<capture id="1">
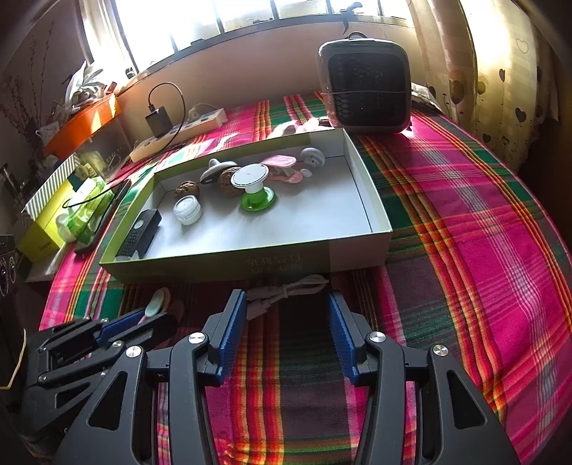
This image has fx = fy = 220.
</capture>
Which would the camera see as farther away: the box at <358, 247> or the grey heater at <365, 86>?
grey heater

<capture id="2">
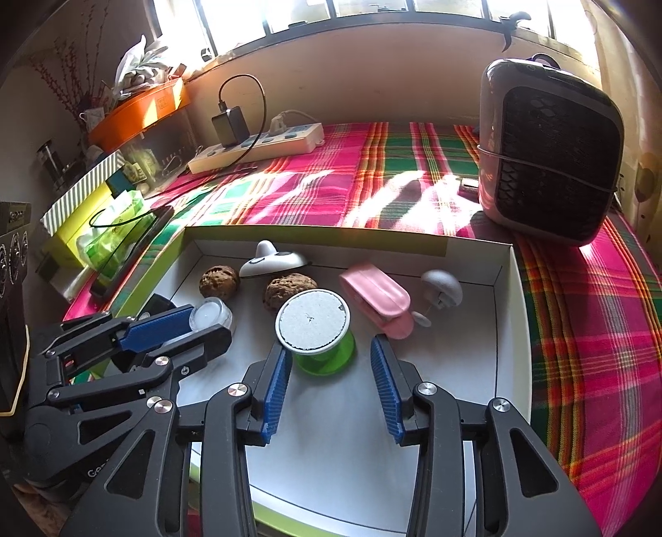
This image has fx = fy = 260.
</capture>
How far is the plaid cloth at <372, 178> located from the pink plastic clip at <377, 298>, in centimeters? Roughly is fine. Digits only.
17

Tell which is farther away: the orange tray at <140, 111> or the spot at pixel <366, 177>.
orange tray at <140, 111>

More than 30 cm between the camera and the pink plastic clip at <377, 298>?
no

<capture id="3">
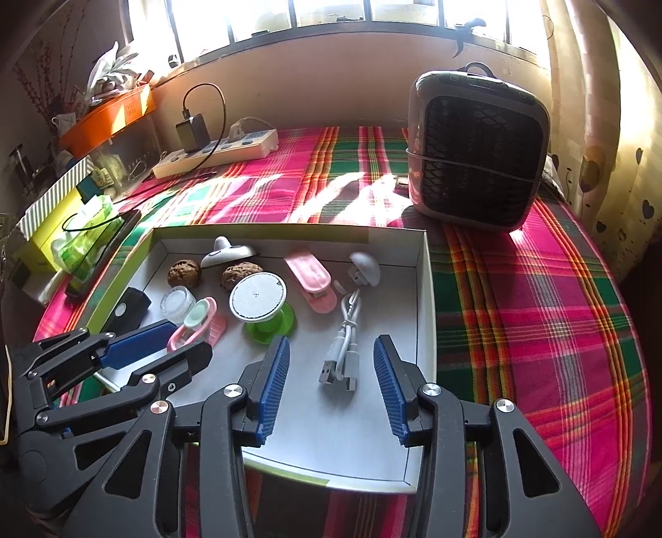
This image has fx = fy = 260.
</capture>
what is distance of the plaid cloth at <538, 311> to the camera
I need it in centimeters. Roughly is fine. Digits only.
14

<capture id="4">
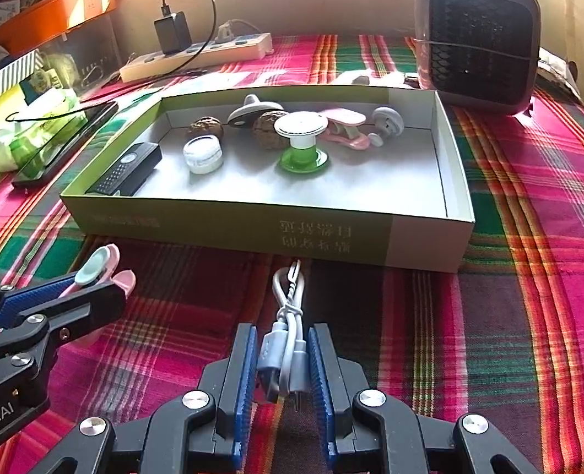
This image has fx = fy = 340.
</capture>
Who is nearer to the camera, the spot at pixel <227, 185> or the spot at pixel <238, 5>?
spot at pixel <227, 185>

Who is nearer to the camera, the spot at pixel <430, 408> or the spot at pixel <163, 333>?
spot at pixel <430, 408>

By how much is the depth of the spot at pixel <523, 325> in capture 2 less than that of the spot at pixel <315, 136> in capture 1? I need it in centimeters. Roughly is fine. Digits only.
13

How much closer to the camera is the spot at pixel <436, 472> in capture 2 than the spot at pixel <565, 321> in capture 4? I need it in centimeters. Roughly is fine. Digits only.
8

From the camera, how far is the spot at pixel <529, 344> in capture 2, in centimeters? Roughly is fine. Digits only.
8

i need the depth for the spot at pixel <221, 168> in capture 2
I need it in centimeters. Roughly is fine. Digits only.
38

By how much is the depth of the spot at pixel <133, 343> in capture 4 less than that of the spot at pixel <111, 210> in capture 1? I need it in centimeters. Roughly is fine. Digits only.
13

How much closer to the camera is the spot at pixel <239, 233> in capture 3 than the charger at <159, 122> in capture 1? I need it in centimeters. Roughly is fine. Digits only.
20

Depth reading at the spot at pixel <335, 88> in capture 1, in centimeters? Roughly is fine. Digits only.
22

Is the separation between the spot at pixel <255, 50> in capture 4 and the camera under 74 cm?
yes

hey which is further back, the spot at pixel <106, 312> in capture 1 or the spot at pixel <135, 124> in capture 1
spot at pixel <135, 124> in capture 1

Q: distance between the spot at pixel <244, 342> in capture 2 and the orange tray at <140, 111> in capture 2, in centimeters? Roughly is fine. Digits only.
51

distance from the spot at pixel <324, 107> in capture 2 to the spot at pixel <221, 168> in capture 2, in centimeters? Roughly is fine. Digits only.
23

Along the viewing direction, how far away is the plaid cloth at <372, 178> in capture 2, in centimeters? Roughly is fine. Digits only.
24

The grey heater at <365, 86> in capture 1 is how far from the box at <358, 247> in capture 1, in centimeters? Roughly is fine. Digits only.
21

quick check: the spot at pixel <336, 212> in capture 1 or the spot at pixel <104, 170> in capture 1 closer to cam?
spot at pixel <336, 212> in capture 1

